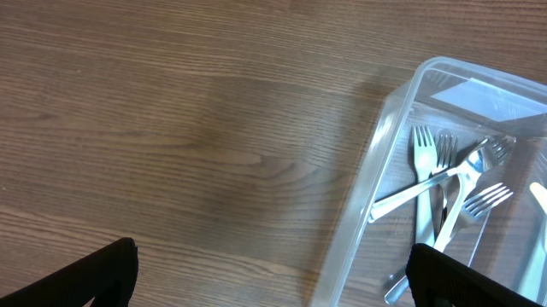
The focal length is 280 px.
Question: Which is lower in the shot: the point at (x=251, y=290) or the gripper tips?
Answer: The point at (x=251, y=290).

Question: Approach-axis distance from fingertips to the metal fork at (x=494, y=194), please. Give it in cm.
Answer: 20.0 cm.

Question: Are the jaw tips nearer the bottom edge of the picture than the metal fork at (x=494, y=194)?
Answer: Yes.

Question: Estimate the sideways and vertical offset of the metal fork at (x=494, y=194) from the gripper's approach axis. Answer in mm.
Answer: 259 mm right and 113 mm down.

